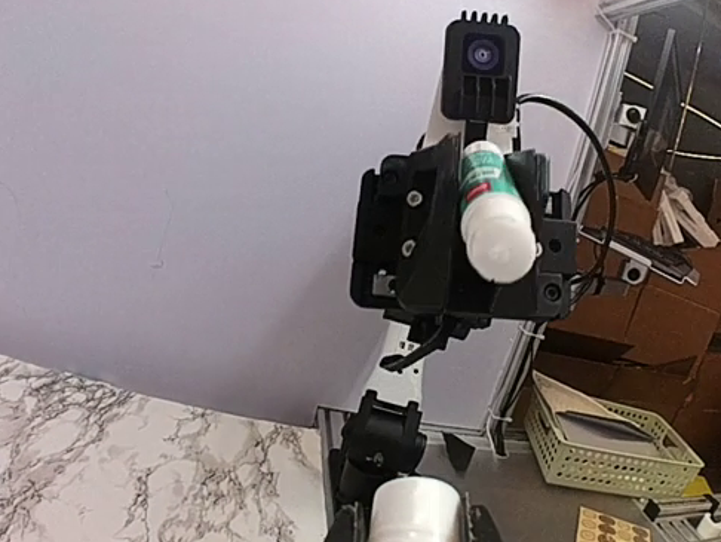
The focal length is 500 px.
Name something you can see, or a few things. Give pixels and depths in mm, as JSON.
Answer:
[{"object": "small white cylinder", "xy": [416, 541], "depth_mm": 78}]

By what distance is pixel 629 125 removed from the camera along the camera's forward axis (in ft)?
2.176

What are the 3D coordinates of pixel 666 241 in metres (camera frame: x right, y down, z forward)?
(1.491, -0.147, 2.127)

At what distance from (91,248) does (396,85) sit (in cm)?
50.0

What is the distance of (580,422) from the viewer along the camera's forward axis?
0.778 metres

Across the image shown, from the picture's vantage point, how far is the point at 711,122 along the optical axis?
235.5cm

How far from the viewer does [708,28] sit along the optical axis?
2.261 meters

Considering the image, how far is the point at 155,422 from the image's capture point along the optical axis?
611mm

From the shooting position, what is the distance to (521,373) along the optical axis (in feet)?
2.516

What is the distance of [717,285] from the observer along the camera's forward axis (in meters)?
2.139

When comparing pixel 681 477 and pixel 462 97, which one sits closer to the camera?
pixel 462 97

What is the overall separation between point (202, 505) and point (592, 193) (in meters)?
0.680

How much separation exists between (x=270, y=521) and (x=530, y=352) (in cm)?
47.6

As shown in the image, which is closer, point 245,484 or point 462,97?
point 462,97

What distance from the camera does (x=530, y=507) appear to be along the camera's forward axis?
61.9 centimetres

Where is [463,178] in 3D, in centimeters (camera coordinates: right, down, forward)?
(3.3, -3.0, 15.8)

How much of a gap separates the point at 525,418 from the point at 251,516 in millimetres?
530

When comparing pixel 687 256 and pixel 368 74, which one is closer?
pixel 368 74
